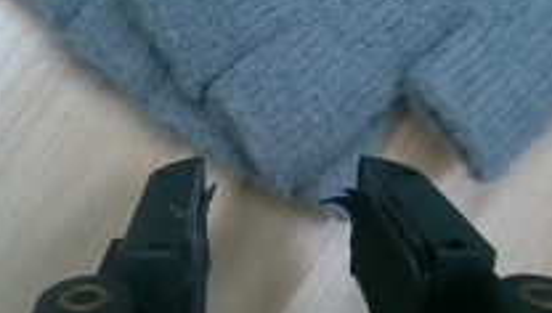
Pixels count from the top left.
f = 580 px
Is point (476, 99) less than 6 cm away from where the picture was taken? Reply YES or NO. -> NO.
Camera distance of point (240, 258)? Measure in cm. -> It's roughly 12.1 cm from the lens.
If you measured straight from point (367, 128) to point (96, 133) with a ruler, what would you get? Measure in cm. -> It comes to 5.8 cm.
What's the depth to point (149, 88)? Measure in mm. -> Depth: 120 mm.
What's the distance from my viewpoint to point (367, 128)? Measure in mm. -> Maybe 128 mm.
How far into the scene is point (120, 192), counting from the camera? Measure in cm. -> It's about 11.8 cm away.
